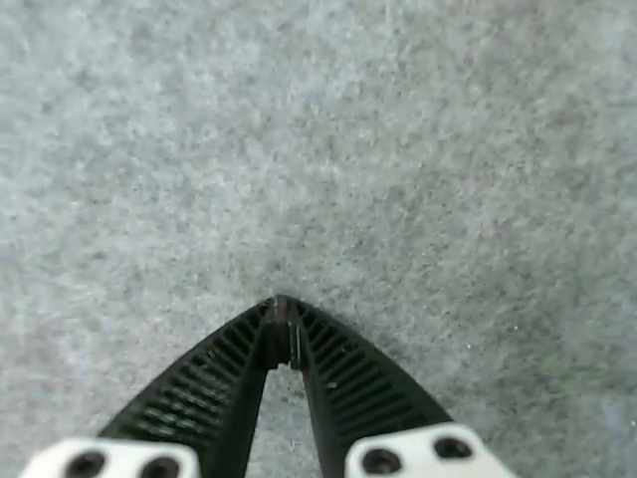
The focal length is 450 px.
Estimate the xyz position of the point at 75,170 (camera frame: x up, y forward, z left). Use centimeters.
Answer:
(1.6, 11.2, 5.7)

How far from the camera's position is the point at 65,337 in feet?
0.391

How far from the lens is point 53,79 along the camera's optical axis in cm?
10.8

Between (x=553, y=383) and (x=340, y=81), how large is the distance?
0.099 metres

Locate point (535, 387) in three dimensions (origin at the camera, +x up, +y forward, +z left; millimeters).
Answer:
(-42, 125, -63)

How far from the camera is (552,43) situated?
110 millimetres

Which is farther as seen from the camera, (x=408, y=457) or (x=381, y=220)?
(x=381, y=220)

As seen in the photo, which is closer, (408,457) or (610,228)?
(408,457)

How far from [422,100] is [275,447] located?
101 millimetres

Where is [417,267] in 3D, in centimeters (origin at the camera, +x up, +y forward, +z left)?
(-0.9, 11.8, -2.9)

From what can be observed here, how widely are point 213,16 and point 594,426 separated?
5.86 inches

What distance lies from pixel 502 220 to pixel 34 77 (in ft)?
0.395

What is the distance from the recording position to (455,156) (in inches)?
4.48

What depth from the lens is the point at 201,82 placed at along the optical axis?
109 millimetres

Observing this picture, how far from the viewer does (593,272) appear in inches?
4.71

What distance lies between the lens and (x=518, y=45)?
0.110m

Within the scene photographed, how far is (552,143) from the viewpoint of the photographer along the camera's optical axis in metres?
0.114

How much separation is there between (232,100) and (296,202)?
0.029 m

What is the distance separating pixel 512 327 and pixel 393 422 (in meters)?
0.056

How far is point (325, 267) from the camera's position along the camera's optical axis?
11.8cm

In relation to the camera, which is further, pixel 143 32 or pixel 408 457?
pixel 143 32
